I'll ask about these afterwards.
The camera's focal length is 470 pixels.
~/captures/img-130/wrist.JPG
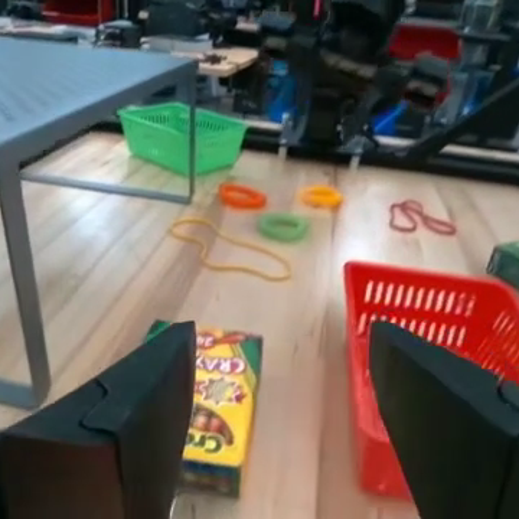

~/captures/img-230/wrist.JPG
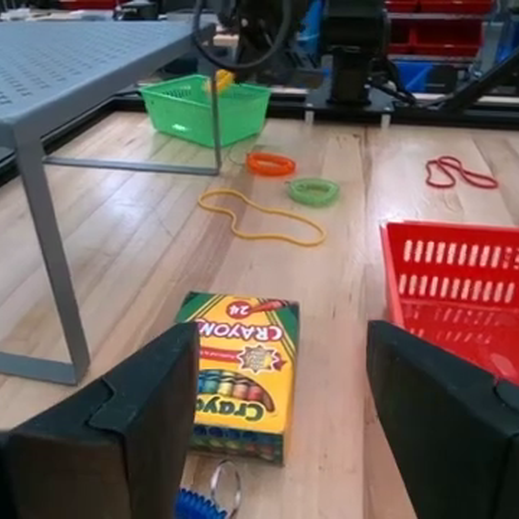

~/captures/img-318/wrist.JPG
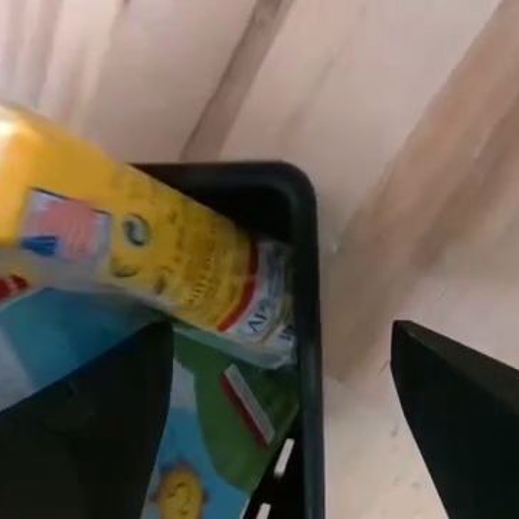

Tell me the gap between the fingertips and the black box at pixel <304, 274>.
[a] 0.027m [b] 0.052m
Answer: [a] 0.027m
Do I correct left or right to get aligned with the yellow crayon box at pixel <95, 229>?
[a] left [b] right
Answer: [a] left
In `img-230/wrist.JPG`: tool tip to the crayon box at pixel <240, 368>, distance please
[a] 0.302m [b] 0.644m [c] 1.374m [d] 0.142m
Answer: [d] 0.142m
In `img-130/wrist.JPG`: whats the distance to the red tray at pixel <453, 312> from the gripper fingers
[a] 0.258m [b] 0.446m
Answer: [a] 0.258m
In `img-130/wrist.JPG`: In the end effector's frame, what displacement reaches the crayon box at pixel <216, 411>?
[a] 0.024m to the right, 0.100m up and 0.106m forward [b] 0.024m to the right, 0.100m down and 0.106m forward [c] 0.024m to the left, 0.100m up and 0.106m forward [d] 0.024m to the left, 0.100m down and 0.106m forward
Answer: [d] 0.024m to the left, 0.100m down and 0.106m forward
